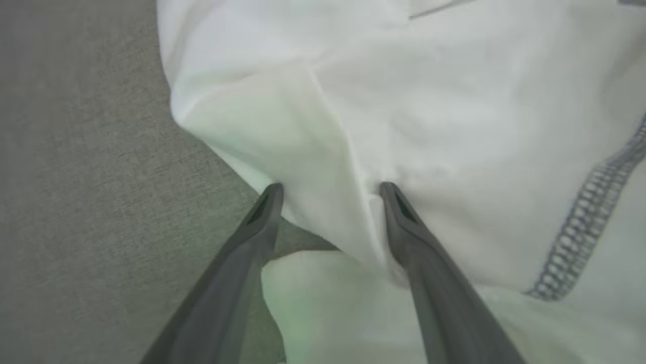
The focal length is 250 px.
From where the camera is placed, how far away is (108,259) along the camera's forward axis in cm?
10.3

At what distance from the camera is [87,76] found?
0.352 ft

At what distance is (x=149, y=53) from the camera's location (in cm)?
10.7

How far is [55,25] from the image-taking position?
4.33 inches

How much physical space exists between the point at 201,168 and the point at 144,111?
3.6 centimetres

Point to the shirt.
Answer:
(404,116)

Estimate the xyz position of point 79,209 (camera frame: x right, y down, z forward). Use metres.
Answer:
(-0.106, 0.016, 0.105)

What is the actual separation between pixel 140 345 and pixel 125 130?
92 millimetres

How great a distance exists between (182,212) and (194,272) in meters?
0.025

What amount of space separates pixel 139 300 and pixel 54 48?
123 millimetres

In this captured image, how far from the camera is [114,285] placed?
0.336ft

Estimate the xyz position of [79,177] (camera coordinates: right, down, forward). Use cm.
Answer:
(-10.7, 0.2, 10.5)

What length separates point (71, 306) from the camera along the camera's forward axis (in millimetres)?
103

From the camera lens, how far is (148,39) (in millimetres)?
107

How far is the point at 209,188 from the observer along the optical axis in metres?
0.103
